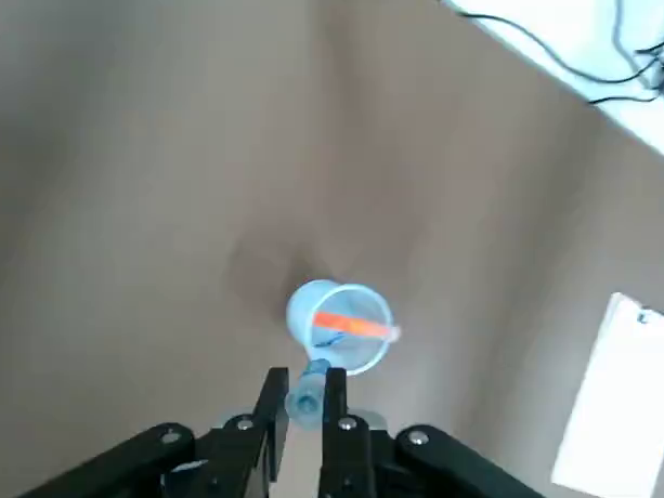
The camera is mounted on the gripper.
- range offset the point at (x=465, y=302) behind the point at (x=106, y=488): 486 mm
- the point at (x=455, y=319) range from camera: 567 mm
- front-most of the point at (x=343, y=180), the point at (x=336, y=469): The point at (x=336, y=469)
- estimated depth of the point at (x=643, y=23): 677 mm
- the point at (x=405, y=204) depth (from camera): 540 mm
